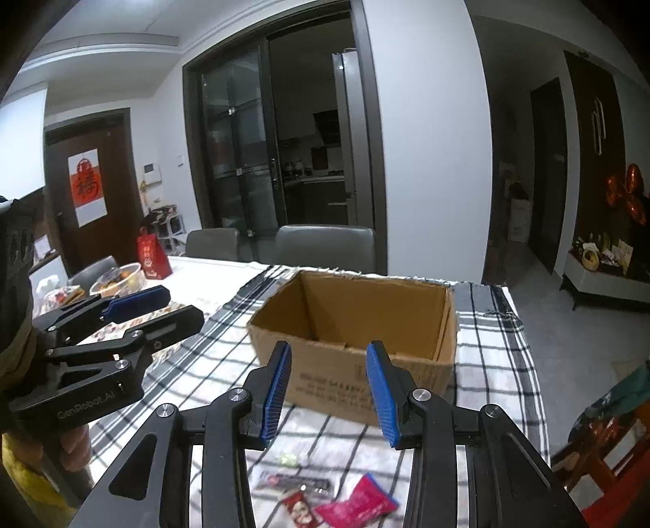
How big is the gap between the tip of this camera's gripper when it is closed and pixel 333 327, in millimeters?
293

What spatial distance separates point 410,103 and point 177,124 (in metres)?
1.846

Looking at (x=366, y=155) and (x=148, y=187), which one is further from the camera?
(x=148, y=187)

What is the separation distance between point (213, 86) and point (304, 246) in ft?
5.815

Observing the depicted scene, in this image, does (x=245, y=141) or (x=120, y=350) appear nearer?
(x=120, y=350)

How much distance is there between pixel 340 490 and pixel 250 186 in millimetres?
1894

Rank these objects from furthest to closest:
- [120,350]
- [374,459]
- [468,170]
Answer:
[468,170], [374,459], [120,350]

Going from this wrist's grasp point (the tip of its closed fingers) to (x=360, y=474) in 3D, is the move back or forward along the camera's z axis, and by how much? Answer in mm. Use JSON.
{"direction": "forward", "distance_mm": 103}

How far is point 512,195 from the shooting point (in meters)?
2.557

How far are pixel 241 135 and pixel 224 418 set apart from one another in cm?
195.3

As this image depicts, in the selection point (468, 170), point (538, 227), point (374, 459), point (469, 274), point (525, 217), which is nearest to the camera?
point (374, 459)

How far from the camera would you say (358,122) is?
4.195 feet

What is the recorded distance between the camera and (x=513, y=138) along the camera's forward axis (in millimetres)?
2253

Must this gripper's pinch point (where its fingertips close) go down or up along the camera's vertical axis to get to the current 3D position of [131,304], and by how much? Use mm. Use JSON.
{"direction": "up", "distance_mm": 19}

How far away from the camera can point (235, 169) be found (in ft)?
5.600

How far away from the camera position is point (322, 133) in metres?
3.221

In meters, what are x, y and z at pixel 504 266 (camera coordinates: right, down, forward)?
(1.819, -0.137, 2.131)

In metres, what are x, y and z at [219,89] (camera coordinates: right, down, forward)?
(-0.856, -1.499, 1.404)

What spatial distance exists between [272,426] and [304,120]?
3.942 meters

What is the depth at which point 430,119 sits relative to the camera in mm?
1005

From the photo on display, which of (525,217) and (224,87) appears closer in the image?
(224,87)

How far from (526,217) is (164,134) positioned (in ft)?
13.732

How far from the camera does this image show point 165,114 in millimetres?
1530

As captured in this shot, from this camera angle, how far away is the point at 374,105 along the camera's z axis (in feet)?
3.530

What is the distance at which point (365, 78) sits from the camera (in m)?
1.013

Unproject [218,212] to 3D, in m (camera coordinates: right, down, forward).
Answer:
(-0.957, -0.588, 1.976)

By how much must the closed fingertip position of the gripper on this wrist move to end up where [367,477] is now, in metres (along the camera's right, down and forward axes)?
(0.042, 0.184, 0.083)
